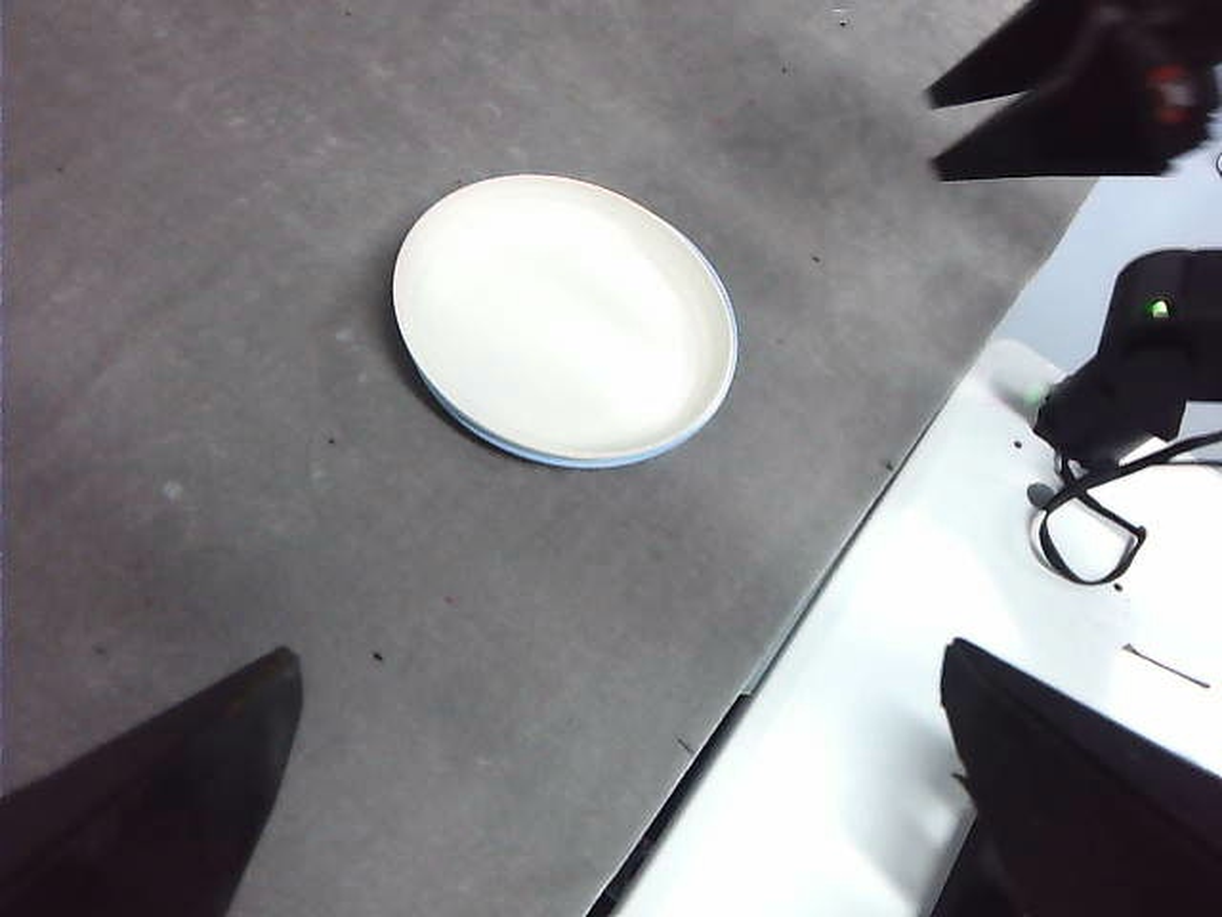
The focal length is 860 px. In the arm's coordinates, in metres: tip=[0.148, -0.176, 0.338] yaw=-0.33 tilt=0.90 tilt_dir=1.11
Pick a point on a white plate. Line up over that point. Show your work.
White plate: pixel (564, 316)
Going straight down, the gripper lands at: (519, 878)
Offset right in the picture ≈ 0.010 m
Offset up in the picture ≈ 0.313 m
Picture right, in the arm's axes = (cos(yaw), sin(yaw)) = (cos(-0.33), sin(-0.33)) = (0.946, -0.324)
Picture up, in the arm's axes = (-sin(yaw), cos(yaw)) = (0.324, 0.946)
Move = offset right · picture right + offset up · picture up = 0.010 · (0.946, -0.324) + 0.313 · (0.324, 0.946) = (0.111, 0.293) m
Goal = tip + move = (0.148, -0.176) + (0.111, 0.293) = (0.259, 0.117) m
Distance to move = √(0.111² + 0.293²) = 0.313 m
Lined up before the move (within 0.02 m)? 0.313 ≥ 0.02, so no
